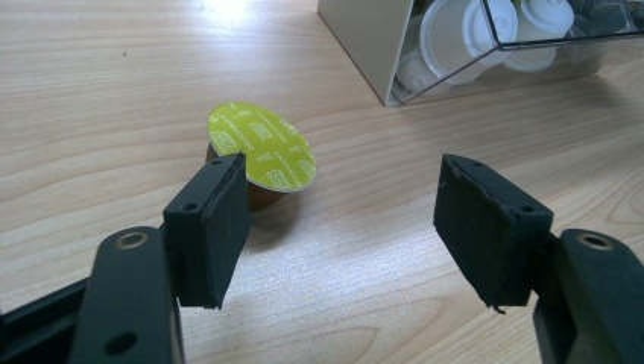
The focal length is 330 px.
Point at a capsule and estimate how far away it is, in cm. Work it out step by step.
Position in the image: (262, 156)
Opposite edges: (218, 108), (294, 191)
Apparent size = √((294 − 218)² + (191 − 108)²) = 113 px
Real size ≈ 4.9 cm
Distance = focal length × real size / apparent size = 330 × 4.9 / 113 = 14.3 cm
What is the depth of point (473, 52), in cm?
17.2
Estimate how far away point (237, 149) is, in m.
0.134
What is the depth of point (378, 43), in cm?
22.3
